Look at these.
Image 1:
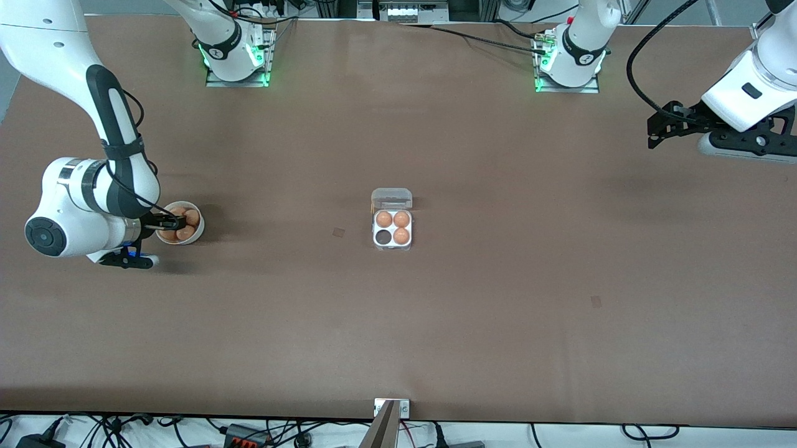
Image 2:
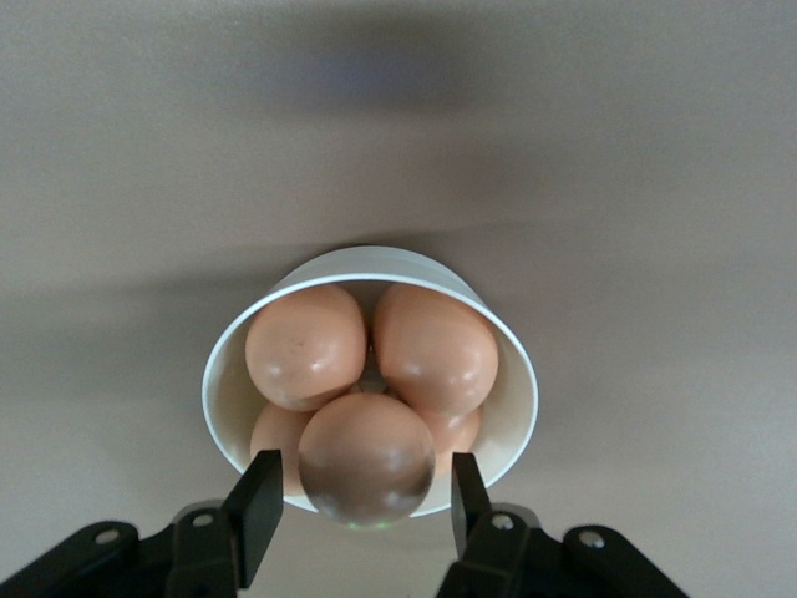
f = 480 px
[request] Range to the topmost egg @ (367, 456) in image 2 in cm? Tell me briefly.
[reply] About 14.1 centimeters.
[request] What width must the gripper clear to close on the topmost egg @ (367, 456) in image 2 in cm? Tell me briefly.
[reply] The topmost egg @ (367, 456) in image 2: about 4.3 centimeters.
